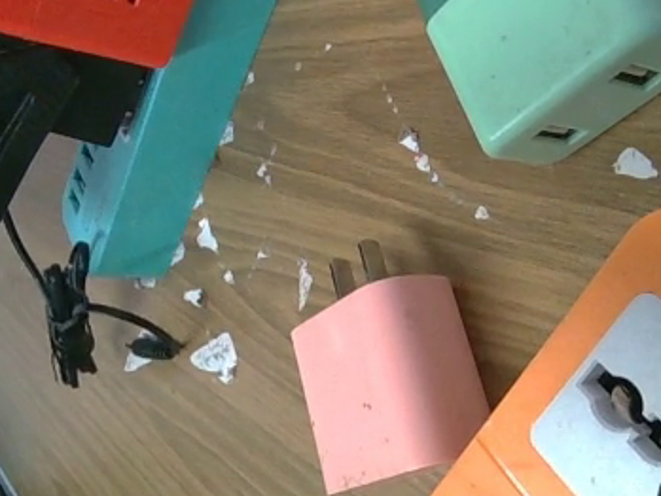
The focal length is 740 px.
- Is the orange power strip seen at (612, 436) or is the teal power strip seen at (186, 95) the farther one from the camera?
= teal power strip
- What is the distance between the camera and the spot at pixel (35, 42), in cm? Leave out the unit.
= 21.9
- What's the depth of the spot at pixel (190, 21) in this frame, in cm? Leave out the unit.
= 23.1
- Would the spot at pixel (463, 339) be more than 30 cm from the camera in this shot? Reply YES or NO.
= NO
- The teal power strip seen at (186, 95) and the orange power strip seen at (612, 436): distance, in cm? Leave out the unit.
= 18.3
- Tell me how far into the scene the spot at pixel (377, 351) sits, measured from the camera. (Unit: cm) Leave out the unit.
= 16.2
